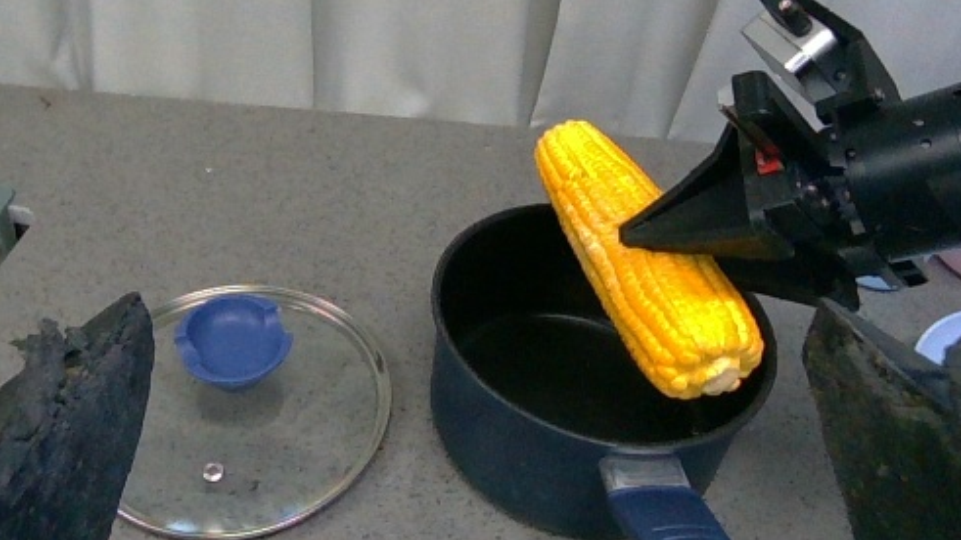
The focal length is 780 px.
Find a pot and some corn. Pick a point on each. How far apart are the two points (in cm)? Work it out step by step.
Pot: pixel (550, 443), depth ≈ 33.6 cm
Corn: pixel (686, 325), depth ≈ 30.0 cm
Gap across the image ≈ 7.3 cm
Depth gap = 33.6 − 30.0 = 3.6 cm
Total distance = √(gap across the image² + depth gap²) = √(7.3² + 3.6²) = 8.1 cm
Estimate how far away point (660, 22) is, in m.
0.661
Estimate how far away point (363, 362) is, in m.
0.462
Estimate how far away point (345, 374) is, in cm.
45.4
